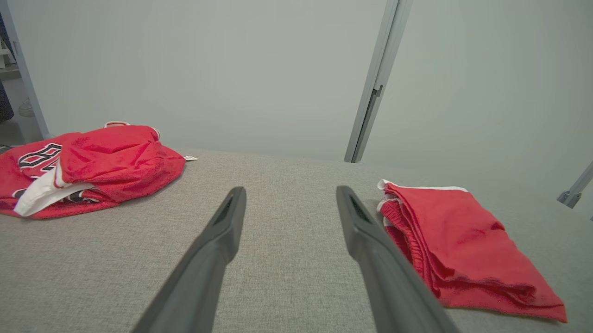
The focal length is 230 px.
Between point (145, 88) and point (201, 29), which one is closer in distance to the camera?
point (201, 29)

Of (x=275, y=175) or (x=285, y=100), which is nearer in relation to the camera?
(x=275, y=175)

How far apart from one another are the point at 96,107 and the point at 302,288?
32.06 inches

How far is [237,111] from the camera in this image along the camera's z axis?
2.295 ft

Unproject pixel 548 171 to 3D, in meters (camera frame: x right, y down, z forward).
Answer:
(1.037, -0.026, 0.885)

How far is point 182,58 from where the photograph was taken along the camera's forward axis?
24.20 inches

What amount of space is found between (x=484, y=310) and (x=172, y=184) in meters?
0.40

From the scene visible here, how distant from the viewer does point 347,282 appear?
22.2 centimetres

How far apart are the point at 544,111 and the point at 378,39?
2.212 feet

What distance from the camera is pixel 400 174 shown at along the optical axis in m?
0.47

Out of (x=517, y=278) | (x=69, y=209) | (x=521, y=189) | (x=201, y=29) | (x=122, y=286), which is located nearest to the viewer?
(x=122, y=286)

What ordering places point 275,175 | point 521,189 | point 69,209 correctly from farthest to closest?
point 521,189, point 275,175, point 69,209

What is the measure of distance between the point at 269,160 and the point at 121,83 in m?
0.54

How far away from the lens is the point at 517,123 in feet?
2.54

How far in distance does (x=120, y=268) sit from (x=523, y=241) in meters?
0.50

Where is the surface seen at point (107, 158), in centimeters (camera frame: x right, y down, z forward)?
(-23.1, -2.3, 27.4)

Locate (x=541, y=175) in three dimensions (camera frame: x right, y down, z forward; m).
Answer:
(1.010, -0.012, 0.890)

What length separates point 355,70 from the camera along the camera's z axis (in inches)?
25.99

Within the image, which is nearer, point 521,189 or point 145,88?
point 521,189

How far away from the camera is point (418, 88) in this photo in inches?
27.75

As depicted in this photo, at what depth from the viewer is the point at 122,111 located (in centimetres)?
67.2

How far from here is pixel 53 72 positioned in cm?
60.1

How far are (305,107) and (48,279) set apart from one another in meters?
0.65
